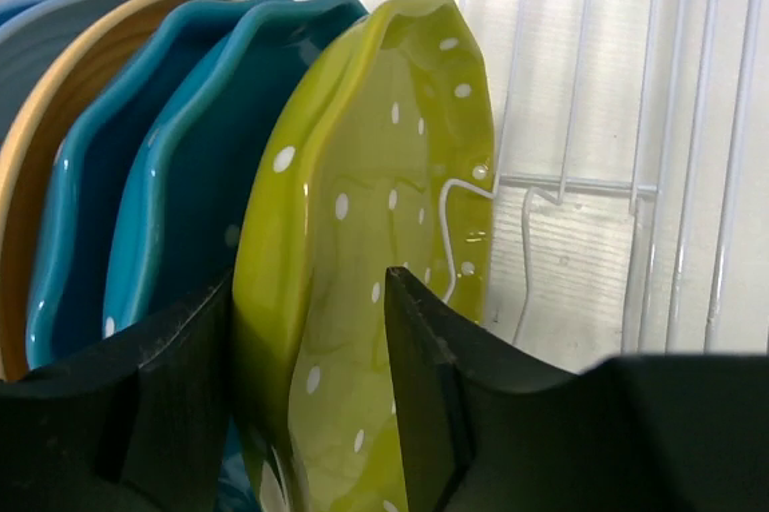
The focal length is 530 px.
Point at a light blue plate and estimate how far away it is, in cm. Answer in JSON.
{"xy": [95, 155], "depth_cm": 12.8}
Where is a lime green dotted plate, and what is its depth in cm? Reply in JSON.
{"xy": [387, 120], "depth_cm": 17.8}
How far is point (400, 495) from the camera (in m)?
0.19
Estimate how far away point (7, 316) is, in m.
0.13
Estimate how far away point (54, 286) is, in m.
0.12
